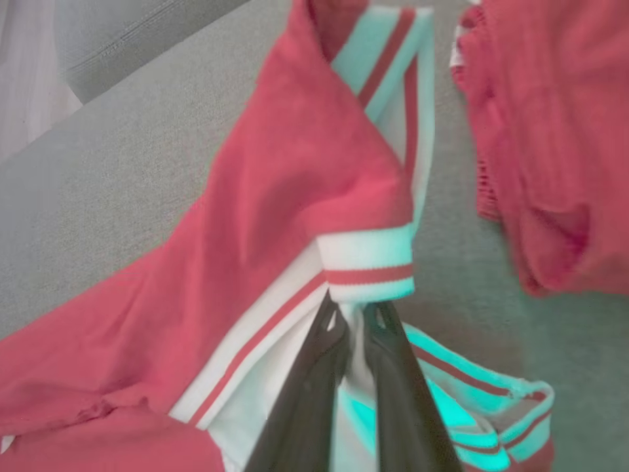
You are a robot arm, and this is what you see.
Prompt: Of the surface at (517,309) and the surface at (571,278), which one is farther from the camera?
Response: the surface at (517,309)

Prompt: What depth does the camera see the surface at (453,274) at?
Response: approximately 0.15 m

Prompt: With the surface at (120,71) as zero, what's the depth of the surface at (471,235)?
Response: approximately -0.30 m

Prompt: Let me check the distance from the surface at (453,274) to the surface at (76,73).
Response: approximately 0.56 m

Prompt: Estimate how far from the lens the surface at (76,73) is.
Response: approximately 0.48 m

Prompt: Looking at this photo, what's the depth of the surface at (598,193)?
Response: approximately 0.09 m

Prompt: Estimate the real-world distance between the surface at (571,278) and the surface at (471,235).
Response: approximately 0.06 m

